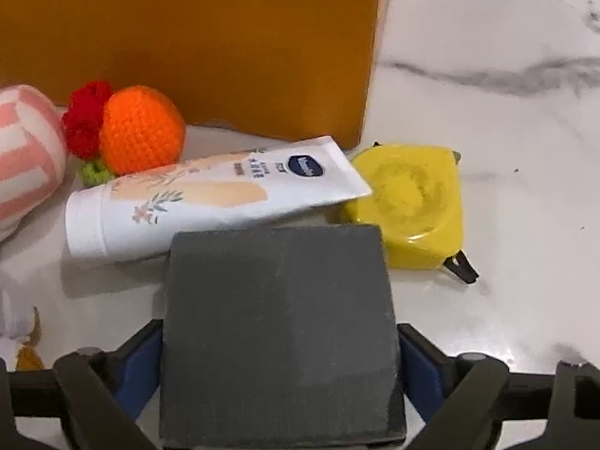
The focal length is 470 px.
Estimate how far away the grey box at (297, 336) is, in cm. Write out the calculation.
True size: about 6.3 cm
Opposite edges: (163, 343), (397, 332)
Size in pixels = sqrt((397 - 163)^2 + (343 - 332)^2) = 234 px
Distance from the camera = focal length * true size / size in pixels = 470 * 6.3 / 234 = 12.7 cm
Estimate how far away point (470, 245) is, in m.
0.187
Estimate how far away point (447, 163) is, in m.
0.186
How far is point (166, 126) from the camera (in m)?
0.191
